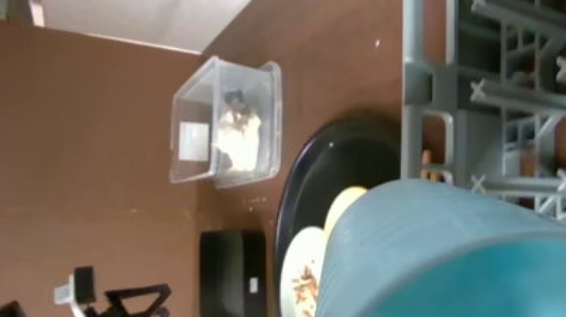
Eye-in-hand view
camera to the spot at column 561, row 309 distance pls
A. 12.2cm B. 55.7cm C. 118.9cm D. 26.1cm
A
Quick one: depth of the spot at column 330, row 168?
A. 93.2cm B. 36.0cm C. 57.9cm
C
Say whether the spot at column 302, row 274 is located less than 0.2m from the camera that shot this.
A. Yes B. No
B
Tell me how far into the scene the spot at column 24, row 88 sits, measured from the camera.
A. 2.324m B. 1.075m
B
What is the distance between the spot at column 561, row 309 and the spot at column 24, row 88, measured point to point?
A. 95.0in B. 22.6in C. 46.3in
C
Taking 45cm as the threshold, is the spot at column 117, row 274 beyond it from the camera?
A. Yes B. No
A
